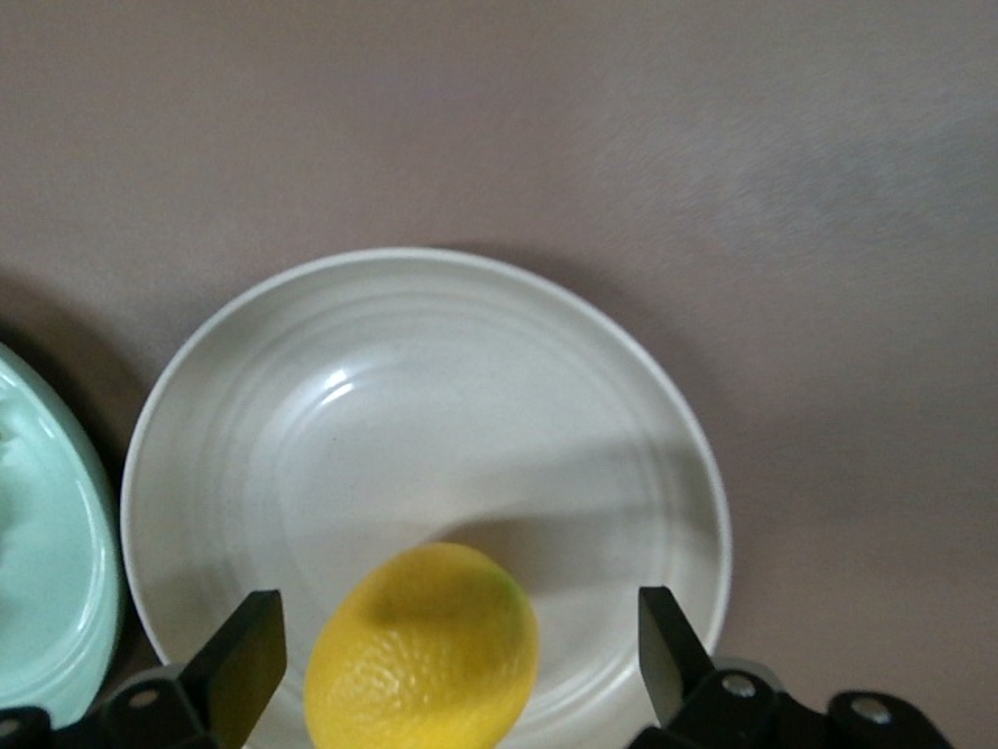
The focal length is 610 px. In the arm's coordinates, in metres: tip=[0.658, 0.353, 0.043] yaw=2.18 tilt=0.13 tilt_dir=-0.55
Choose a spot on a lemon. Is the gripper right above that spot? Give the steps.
Lemon: at (421, 663)
Going straight down, the gripper lands at: (469, 577)
Error right in the picture: about -0.009 m
Error up in the picture: about -0.013 m
Picture right, in the arm's axes = (cos(yaw), sin(yaw)) = (cos(2.18), sin(2.18)) = (-0.572, 0.820)
Picture up, in the arm's axes = (-sin(yaw), cos(yaw)) = (-0.820, -0.572)
Move = error right * picture right + error up * picture up = -0.009 * (-0.572, 0.820) + (-0.013) * (-0.820, -0.572) = (0.016, 0.000) m
Goal = tip + move = (0.658, 0.353) + (0.016, 0.000) = (0.674, 0.353) m
Length of the move = sqrt(0.016^2 + 0.000^2) = 0.016 m
Lined up (within 0.02 m)? 0.016 < 0.02, so yes
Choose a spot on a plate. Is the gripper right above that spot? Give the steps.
Plate: at (421, 406)
Going straight down, the gripper lands at: (469, 577)
Error right in the picture: about -0.020 m
Error up in the picture: about 0.043 m
Picture right, in the arm's axes = (cos(yaw), sin(yaw)) = (cos(2.18), sin(2.18)) = (-0.572, 0.820)
Picture up, in the arm's axes = (-sin(yaw), cos(yaw)) = (-0.820, -0.572)
Move = error right * picture right + error up * picture up = -0.020 * (-0.572, 0.820) + 0.043 * (-0.820, -0.572) = (-0.024, -0.041) m
Goal = tip + move = (0.658, 0.353) + (-0.024, -0.041) = (0.634, 0.312) m
Length of the move = sqrt((-0.024)^2 + (-0.041)^2) = 0.048 m
Lined up (within 0.02 m)? 0.048 >= 0.02, so no
